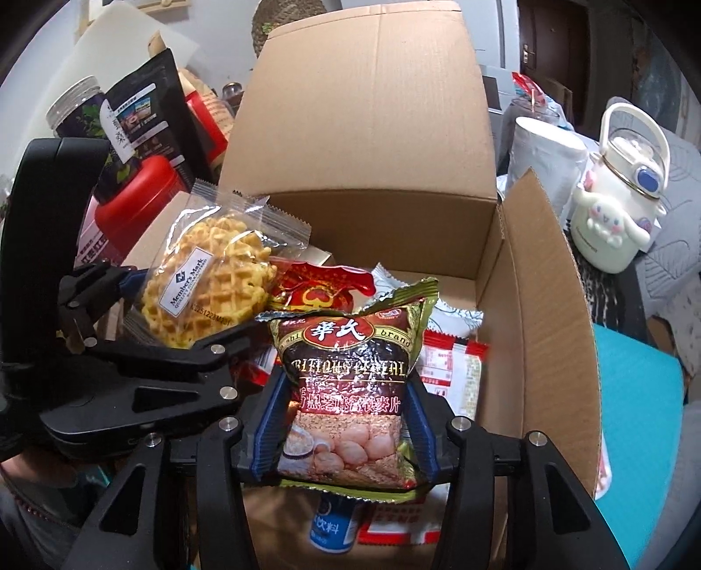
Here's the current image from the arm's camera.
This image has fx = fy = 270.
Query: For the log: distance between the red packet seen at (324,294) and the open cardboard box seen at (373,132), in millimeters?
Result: 121 millimeters
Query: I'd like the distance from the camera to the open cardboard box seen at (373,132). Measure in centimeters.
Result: 16.6 centimeters
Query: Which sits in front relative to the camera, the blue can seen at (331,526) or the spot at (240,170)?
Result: The blue can seen at (331,526)
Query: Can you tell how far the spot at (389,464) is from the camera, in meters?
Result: 0.072 meters
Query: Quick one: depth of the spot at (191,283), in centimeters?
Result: 13.3 centimeters
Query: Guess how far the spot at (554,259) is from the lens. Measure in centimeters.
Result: 8.2 centimeters
